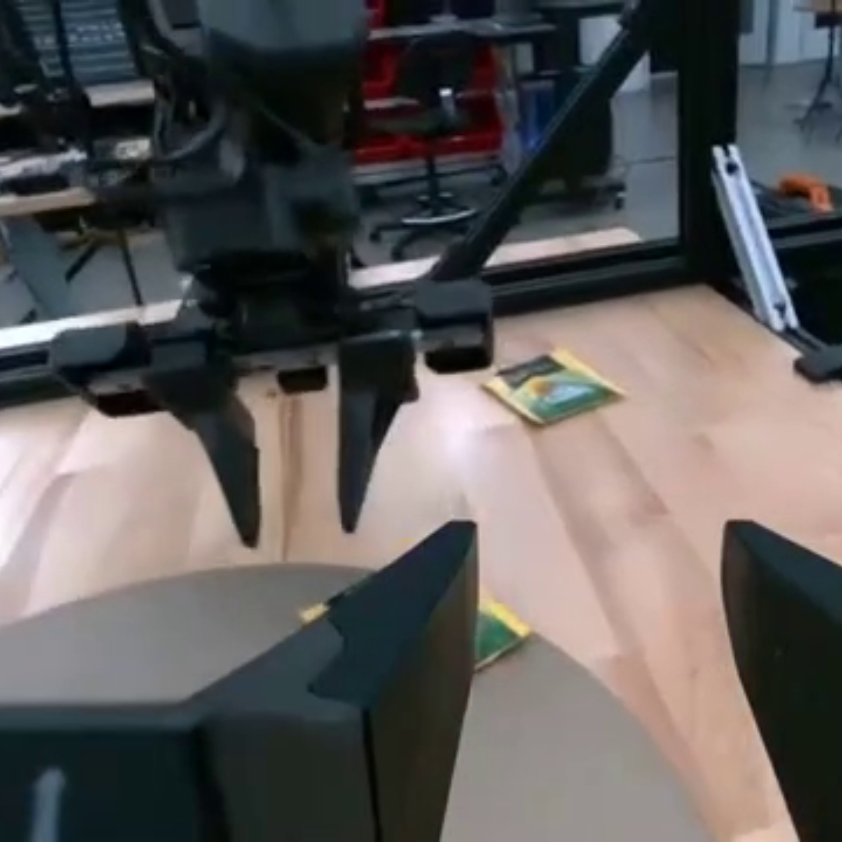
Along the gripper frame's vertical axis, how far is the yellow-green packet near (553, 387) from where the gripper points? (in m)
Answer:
down 0.085
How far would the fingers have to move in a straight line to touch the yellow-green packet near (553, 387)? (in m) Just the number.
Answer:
0.374
